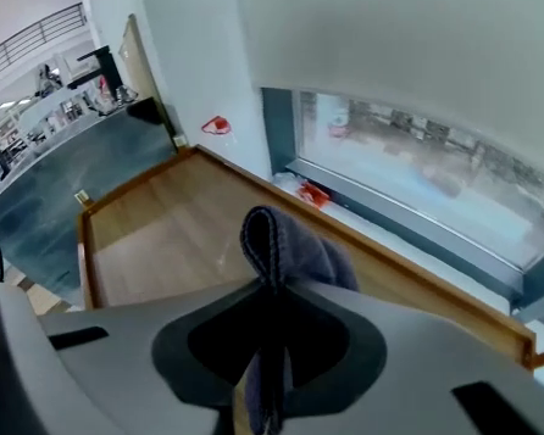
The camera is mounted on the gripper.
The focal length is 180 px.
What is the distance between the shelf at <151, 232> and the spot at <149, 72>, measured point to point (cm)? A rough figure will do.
38

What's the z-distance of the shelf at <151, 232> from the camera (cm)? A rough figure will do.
24

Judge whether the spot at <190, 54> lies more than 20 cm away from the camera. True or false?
True.

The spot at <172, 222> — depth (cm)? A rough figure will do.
25

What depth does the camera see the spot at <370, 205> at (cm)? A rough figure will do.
50

